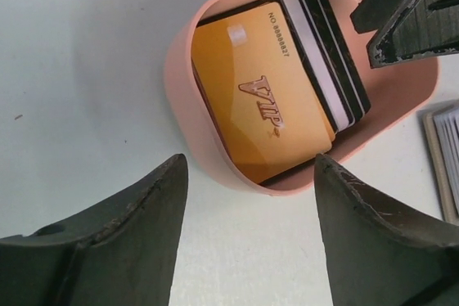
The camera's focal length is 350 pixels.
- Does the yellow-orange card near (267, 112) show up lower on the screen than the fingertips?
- No.
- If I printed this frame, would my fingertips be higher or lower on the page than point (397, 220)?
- Higher.
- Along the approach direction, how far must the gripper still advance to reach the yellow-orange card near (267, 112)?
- 38 mm.
